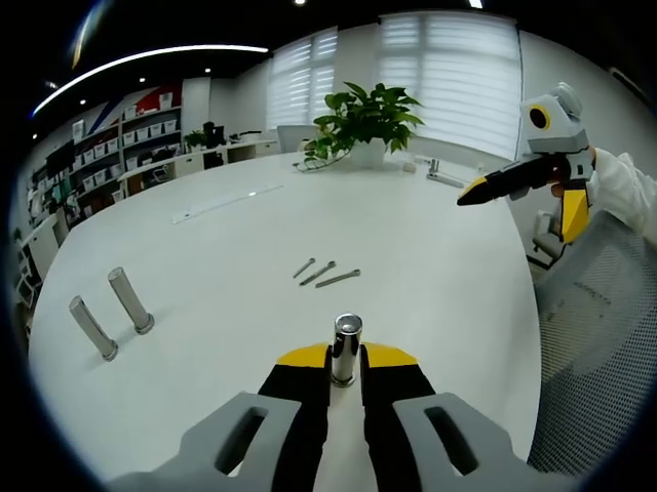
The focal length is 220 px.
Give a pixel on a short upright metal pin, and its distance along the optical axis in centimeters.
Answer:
[347,349], 10.8 centimeters

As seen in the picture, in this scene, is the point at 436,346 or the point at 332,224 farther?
the point at 332,224

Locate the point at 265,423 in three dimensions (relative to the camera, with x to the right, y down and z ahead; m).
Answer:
(-0.022, 0.050, 0.045)

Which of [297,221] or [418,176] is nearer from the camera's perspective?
[297,221]

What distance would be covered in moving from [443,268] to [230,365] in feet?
0.83

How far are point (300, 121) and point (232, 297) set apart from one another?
3432 mm

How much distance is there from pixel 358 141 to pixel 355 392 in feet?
2.48

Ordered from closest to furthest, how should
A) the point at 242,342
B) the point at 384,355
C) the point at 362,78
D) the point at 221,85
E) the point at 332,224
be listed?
the point at 384,355 → the point at 242,342 → the point at 332,224 → the point at 362,78 → the point at 221,85

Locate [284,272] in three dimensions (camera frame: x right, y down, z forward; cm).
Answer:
(-6.3, 2.4, 23.2)

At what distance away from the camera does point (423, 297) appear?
208mm

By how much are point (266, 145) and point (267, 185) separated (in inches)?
104.08

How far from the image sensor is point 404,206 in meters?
0.44

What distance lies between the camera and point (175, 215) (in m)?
0.36

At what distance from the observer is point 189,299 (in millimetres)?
179

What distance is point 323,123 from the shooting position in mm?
714

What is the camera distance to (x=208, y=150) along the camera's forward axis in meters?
2.36

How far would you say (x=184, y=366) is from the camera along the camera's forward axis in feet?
0.39

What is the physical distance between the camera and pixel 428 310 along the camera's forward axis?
0.632 ft
